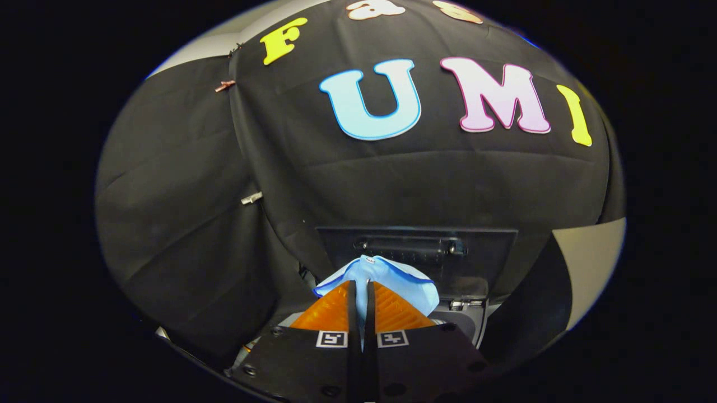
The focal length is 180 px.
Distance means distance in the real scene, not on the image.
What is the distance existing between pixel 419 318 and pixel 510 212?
692 millimetres

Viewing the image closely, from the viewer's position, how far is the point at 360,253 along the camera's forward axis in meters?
0.361

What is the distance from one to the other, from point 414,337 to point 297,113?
0.771 meters

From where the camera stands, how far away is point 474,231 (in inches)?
9.72

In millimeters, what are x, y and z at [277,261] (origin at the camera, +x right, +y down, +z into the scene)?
(-491, 342, 933)

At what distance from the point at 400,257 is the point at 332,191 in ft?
1.626

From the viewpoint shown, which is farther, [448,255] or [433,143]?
[433,143]

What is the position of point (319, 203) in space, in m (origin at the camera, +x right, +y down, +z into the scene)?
(-0.193, -0.029, 0.793)

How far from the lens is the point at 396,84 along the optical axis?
443mm

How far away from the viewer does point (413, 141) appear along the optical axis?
21.11 inches

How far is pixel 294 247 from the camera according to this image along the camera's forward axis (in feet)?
3.122

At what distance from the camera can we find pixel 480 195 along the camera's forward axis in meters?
0.549

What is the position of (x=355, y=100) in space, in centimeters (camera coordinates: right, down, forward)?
(-2.6, -41.4, 50.9)

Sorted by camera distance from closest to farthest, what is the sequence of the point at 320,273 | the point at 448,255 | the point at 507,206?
the point at 448,255 < the point at 507,206 < the point at 320,273

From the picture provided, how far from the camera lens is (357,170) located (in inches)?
25.72

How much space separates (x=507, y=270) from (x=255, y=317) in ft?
4.536

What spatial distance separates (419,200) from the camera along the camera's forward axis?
639 mm

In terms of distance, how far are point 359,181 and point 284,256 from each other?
26.63 inches

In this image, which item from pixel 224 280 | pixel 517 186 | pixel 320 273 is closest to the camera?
pixel 517 186

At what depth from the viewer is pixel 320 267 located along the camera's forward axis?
1.026 meters

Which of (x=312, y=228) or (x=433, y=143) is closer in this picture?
(x=433, y=143)

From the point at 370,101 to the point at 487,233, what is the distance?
1.780 ft

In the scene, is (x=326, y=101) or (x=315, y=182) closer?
(x=326, y=101)
